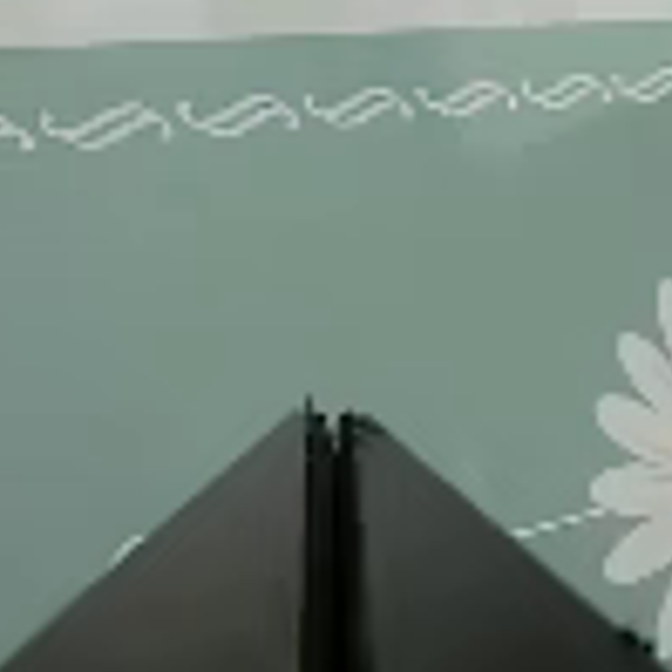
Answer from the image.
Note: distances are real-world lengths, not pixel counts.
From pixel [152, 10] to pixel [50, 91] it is 3cm.
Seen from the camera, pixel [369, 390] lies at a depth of 40cm.
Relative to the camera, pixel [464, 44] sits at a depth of 42cm.
